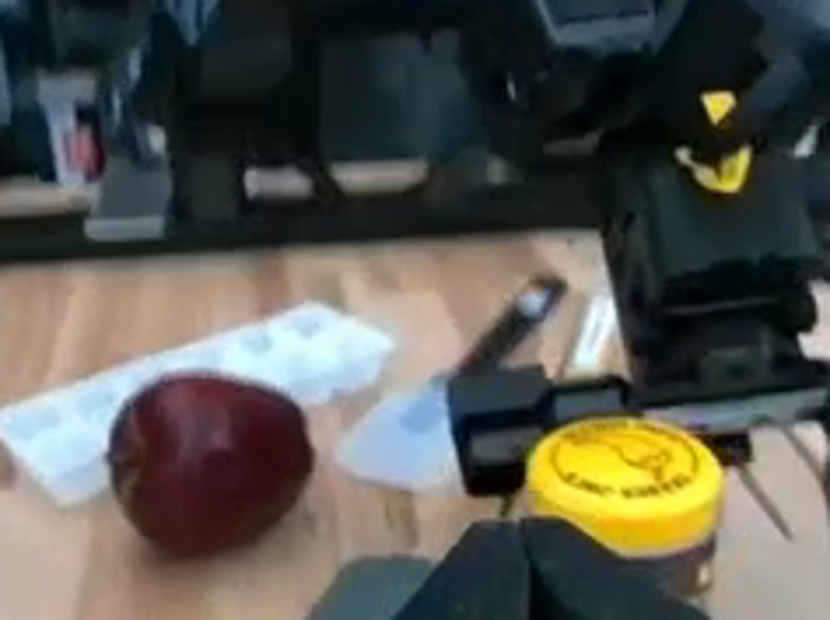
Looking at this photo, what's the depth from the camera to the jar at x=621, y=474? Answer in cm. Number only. 30.3
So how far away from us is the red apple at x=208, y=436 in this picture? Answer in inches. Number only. 16.7
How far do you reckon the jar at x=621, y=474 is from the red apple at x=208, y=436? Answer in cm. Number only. 17.8
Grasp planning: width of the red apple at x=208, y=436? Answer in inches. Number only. 3.0
